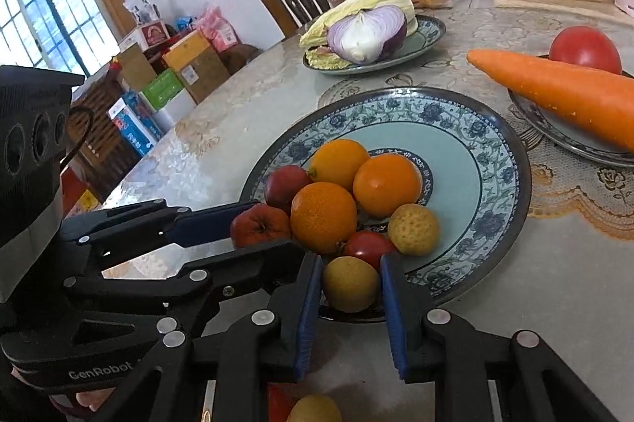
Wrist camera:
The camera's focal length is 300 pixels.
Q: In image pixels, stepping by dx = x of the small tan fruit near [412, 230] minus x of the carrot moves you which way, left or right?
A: left
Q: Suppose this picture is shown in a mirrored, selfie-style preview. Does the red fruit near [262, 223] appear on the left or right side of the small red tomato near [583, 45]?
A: right
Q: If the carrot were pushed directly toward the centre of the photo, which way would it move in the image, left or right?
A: left
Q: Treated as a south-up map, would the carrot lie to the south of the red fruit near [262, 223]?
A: yes
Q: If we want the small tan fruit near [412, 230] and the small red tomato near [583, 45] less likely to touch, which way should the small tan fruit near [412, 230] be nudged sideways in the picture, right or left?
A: left
